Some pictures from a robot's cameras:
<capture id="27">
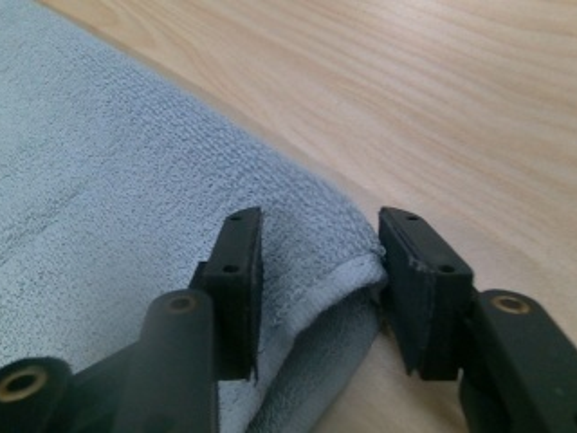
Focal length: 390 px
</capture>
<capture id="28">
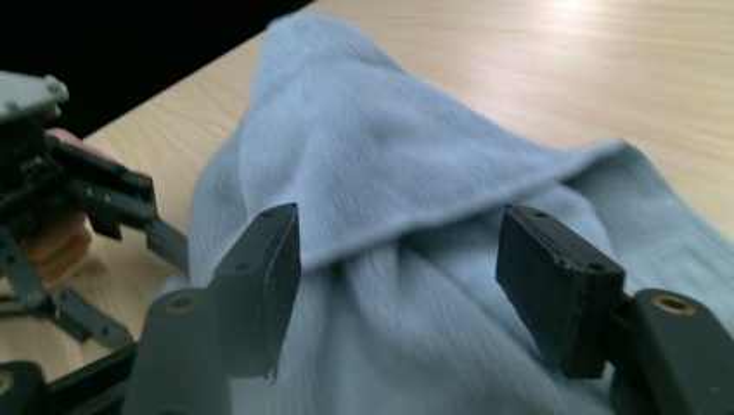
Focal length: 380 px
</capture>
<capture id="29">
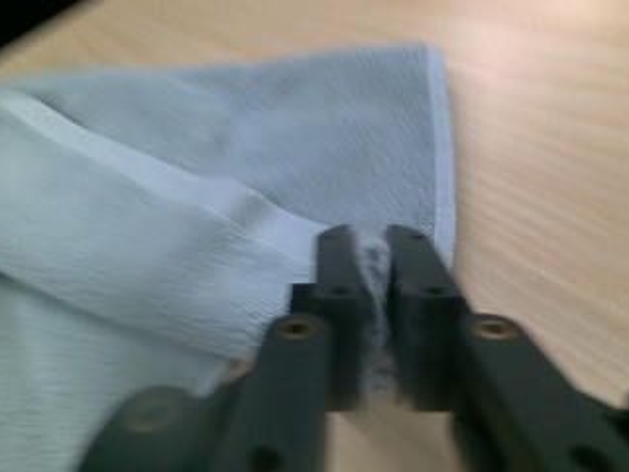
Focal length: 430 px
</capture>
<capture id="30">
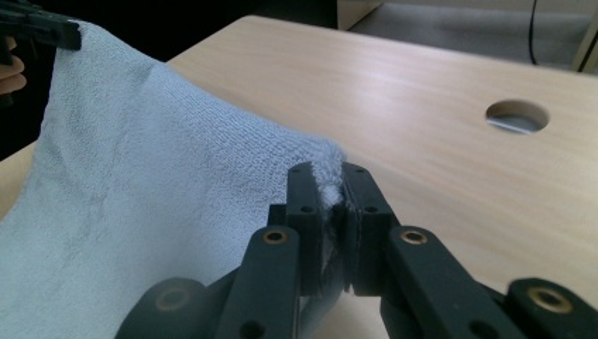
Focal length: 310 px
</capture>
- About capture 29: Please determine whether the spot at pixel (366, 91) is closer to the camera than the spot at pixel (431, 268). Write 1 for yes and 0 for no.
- 0
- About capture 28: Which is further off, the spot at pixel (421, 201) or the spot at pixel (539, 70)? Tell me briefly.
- It would be the spot at pixel (539, 70).
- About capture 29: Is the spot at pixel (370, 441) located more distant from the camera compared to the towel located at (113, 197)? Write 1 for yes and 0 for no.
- 0
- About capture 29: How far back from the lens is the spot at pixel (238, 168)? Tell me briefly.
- Around 196 mm.
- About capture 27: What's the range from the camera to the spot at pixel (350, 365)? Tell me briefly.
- The camera is 89 mm from the spot at pixel (350, 365).
